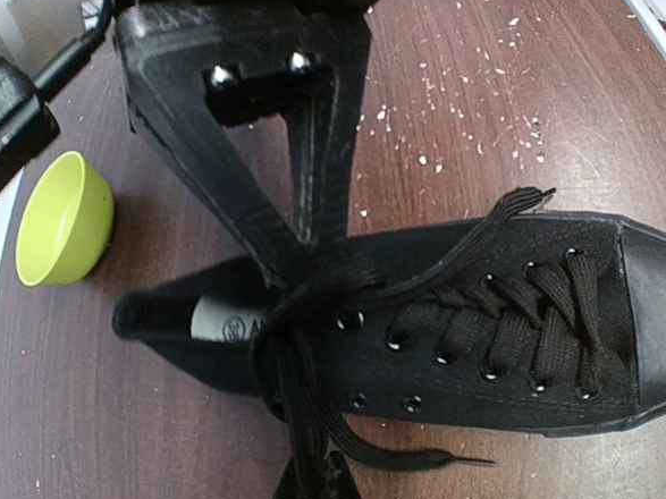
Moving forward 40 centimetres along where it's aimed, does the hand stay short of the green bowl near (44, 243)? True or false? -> false
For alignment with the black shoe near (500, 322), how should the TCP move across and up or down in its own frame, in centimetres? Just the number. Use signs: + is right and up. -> 6, 3
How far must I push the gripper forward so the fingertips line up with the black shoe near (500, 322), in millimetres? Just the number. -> 31
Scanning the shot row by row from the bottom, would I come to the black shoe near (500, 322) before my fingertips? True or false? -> false
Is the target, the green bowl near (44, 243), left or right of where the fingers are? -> left
